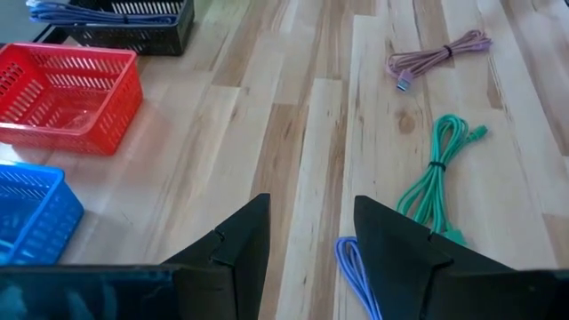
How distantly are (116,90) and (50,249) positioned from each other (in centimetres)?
15.4

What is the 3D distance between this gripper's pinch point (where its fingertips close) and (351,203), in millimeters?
172

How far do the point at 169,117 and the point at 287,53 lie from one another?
176 millimetres

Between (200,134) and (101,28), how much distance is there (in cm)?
18.4

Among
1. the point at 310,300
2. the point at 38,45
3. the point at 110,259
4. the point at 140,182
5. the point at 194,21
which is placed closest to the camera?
the point at 310,300

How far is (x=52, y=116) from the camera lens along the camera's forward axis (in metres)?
0.335

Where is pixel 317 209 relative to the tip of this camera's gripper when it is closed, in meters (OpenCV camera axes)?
(0.019, 0.025, 0.161)

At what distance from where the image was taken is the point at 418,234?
0.238 feet

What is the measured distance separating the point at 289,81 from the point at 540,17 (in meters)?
0.391

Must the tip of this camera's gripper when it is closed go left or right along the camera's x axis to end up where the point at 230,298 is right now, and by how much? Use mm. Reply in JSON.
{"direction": "left", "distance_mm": 21}

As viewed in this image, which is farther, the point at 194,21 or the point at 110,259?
the point at 194,21

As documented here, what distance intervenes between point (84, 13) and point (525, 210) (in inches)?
20.65

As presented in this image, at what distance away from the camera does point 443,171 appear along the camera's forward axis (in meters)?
0.278

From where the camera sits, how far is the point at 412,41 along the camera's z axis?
398mm

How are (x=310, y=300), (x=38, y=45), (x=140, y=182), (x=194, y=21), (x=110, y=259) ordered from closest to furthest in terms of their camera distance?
(x=310, y=300), (x=110, y=259), (x=140, y=182), (x=38, y=45), (x=194, y=21)

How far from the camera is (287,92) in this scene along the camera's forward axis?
0.350 metres

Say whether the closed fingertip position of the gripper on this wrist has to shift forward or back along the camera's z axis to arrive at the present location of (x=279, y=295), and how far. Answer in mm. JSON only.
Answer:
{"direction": "forward", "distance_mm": 123}

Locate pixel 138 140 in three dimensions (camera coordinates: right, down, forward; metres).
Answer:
(-0.163, -0.024, 0.316)

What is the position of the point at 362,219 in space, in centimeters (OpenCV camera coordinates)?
(2.4, 1.8, 9.3)

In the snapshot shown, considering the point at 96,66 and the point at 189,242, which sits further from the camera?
the point at 96,66

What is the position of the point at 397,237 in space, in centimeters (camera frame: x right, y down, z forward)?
(2.8, 1.9, 7.1)

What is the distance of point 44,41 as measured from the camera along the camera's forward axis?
1.240 ft

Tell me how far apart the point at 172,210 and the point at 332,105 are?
0.207 m

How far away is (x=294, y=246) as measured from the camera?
252mm

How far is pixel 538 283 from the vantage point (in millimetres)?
37

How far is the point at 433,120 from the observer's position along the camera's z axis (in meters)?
0.324
